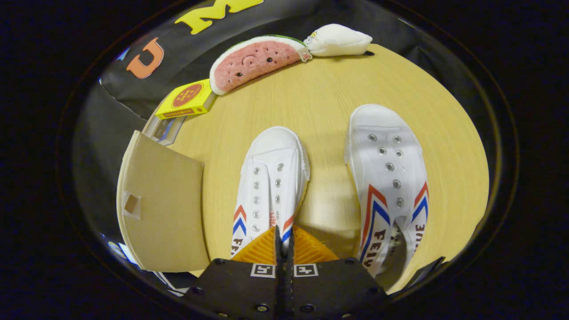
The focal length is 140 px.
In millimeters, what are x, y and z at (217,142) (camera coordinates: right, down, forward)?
(-157, -52, 284)

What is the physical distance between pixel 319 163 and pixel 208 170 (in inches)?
8.59

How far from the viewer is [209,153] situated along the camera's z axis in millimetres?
280

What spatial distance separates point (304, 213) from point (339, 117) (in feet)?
0.54

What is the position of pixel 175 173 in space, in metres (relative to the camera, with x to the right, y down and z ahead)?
(-0.197, 0.020, 0.192)

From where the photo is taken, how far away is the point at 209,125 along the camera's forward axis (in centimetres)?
32.6

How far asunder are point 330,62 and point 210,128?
37.5cm

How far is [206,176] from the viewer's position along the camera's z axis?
25.5 centimetres

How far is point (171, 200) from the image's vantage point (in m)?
0.17

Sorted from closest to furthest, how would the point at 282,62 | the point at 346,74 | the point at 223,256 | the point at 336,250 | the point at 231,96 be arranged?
the point at 336,250 < the point at 223,256 < the point at 346,74 < the point at 282,62 < the point at 231,96

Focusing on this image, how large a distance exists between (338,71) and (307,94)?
121 mm

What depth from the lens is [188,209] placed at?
0.632 ft

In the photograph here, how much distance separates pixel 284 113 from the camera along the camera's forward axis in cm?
24.5

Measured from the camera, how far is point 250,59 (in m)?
0.25

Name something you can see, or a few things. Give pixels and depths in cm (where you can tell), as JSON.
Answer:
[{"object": "watermelon plush", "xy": [255, 62], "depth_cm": 26.3}, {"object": "storage box", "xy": [162, 205]}, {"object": "round wooden table", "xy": [320, 97], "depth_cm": 23.2}, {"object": "yellow carton", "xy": [186, 98], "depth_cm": 34.3}, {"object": "white plush", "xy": [337, 40]}]

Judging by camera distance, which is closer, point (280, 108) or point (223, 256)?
point (223, 256)

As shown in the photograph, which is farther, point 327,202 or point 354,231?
point 327,202

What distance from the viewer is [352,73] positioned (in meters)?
0.23
